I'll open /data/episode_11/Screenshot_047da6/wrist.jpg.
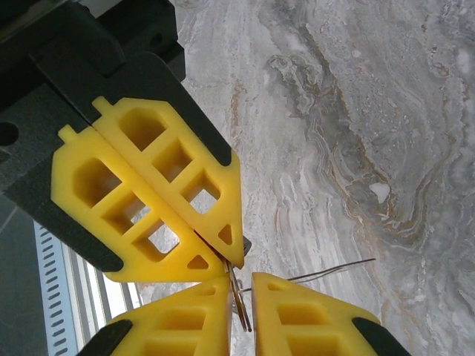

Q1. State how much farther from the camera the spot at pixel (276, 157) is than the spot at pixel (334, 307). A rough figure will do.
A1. Roughly 27 cm farther from the camera.

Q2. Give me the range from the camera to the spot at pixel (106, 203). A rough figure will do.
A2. I'd say 8 cm.

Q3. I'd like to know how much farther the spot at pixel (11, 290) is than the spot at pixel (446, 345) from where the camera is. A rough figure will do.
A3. The spot at pixel (11, 290) is farther by 14 cm.

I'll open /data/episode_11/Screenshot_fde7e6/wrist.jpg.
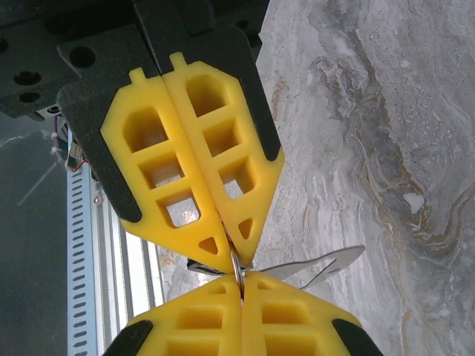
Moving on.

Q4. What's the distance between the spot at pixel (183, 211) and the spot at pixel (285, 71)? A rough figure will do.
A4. My estimate is 24 cm.

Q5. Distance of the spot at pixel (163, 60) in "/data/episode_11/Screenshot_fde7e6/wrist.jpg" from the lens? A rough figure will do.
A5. The spot at pixel (163, 60) in "/data/episode_11/Screenshot_fde7e6/wrist.jpg" sits about 7 cm away.

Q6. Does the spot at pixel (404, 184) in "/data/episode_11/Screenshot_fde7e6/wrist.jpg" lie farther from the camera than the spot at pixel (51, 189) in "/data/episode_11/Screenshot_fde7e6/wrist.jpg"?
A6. No

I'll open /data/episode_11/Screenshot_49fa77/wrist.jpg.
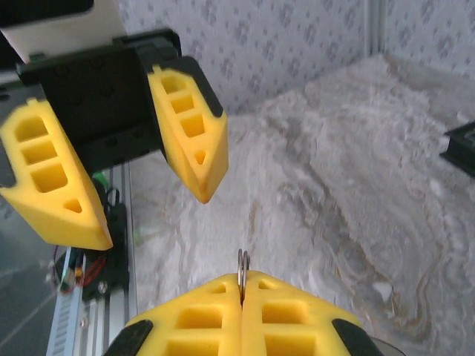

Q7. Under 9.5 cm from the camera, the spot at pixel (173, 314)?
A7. Yes

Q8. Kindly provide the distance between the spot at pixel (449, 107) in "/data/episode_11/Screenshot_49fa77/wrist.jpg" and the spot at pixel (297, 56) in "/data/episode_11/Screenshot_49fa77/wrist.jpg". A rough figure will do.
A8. The distance is about 38 cm.

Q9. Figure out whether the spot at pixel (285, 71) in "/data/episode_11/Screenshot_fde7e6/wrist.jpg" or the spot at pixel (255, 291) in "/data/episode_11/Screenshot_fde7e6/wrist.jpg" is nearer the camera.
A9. I'd say the spot at pixel (255, 291) in "/data/episode_11/Screenshot_fde7e6/wrist.jpg".

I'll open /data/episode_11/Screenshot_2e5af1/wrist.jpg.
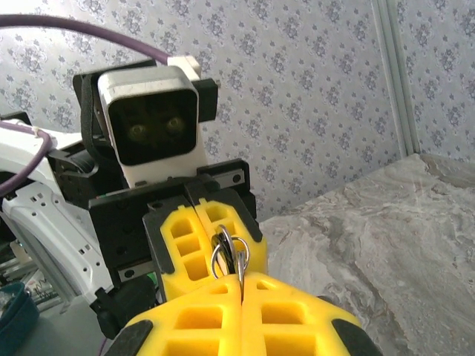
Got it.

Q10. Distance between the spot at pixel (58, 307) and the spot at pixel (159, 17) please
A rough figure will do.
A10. I get 75 cm.

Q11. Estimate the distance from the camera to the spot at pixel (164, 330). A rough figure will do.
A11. Maybe 6 cm.

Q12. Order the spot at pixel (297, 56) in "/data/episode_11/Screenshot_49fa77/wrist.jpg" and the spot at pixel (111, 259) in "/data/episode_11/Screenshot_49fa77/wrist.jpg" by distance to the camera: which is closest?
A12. The spot at pixel (111, 259) in "/data/episode_11/Screenshot_49fa77/wrist.jpg", it seems.

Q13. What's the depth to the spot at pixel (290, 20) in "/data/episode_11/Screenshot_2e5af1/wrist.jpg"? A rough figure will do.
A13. 70 cm, roughly.

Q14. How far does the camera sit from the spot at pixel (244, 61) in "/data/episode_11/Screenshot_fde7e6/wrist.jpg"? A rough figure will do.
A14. Maybe 8 cm.

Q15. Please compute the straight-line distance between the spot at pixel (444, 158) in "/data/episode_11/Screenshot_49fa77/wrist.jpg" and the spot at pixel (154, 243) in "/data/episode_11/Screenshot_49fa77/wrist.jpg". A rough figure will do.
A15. Roughly 47 cm.

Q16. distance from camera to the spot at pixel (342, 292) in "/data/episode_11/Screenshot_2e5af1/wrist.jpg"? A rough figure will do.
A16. That's 46 cm.

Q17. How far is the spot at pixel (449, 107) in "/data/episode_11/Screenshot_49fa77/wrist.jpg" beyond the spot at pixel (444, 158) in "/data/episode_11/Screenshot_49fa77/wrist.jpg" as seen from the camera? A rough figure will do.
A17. Looks like 8 cm.

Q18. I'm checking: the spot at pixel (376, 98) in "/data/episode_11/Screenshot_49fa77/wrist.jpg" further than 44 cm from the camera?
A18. Yes

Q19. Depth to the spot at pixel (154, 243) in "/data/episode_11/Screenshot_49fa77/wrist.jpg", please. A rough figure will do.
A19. The spot at pixel (154, 243) in "/data/episode_11/Screenshot_49fa77/wrist.jpg" sits about 48 cm away.

